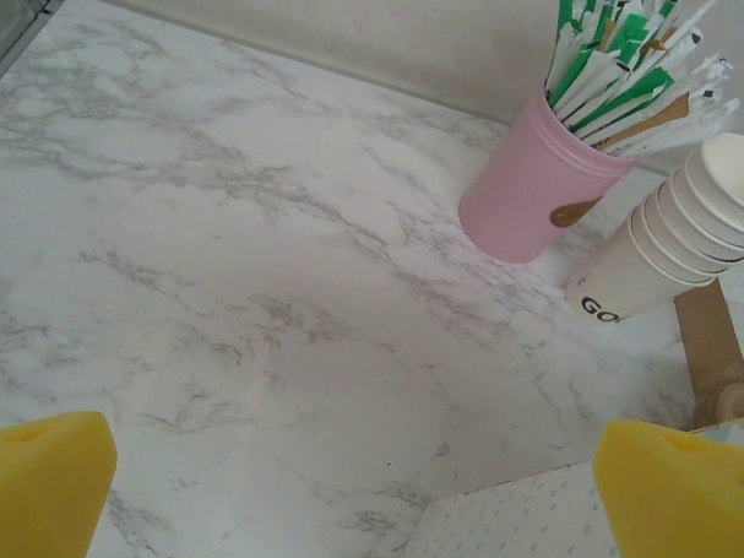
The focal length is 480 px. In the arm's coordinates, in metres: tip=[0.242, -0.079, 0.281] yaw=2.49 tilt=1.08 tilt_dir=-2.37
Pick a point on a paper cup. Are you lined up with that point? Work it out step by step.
Paper cup: pixel (619, 282)
Spot straight below the gripper: (246, 538)
Error right in the image ≈ 0.301 m
Error up in the image ≈ 0.211 m
Image right, in the arm's axes = (cos(yaw), sin(yaw)) = (cos(2.49), sin(2.49)) = (-0.795, 0.606)
Image up, in the arm's axes = (-sin(yaw), cos(yaw)) = (-0.606, -0.795)
Move = error right × image right + error up × image up = 0.301 × (-0.795, 0.606) + 0.211 × (-0.606, -0.795) = (-0.367, 0.015) m
Target = tip + move = (0.242, -0.079) + (-0.367, 0.015) = (-0.125, -0.064) m
Distance to move = √((-0.367)² + 0.015²) = 0.367 m
Lined up (within 0.02 m)? 0.367 ≥ 0.02, so no
